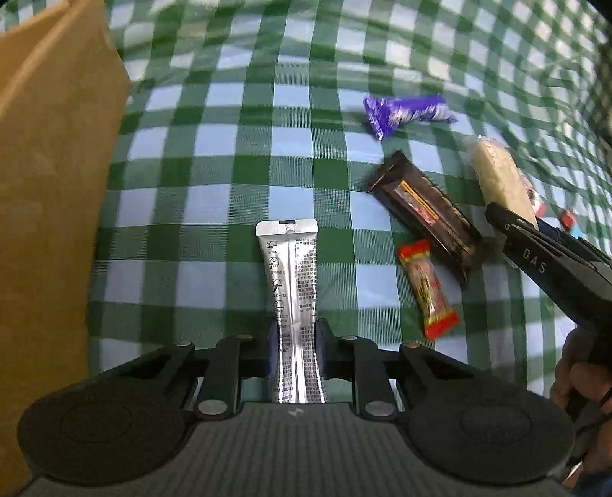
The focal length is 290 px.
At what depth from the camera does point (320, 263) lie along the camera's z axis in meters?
0.191

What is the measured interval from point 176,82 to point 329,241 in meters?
0.214

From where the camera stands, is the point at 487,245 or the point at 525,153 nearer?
the point at 487,245

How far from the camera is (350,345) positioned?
0.098 metres

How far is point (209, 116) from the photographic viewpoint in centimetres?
21.4

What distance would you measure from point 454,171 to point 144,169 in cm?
27.0

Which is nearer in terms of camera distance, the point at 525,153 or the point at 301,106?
the point at 301,106

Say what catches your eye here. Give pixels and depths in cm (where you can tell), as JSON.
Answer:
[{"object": "cardboard box", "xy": [49, 191]}, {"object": "silver stick packet", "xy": [290, 283], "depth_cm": 14.4}]

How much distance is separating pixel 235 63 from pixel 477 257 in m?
0.287

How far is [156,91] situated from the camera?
0.713ft

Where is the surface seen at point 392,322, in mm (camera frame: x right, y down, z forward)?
(65, 46, 185)

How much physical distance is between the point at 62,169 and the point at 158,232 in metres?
0.085

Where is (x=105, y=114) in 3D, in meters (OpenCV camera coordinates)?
(-0.160, -0.118, 0.175)

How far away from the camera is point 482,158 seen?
0.652 ft

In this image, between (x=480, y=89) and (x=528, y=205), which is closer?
(x=528, y=205)

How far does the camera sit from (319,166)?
0.692ft

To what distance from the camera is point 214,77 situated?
0.745 feet

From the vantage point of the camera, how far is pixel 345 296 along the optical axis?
187 millimetres
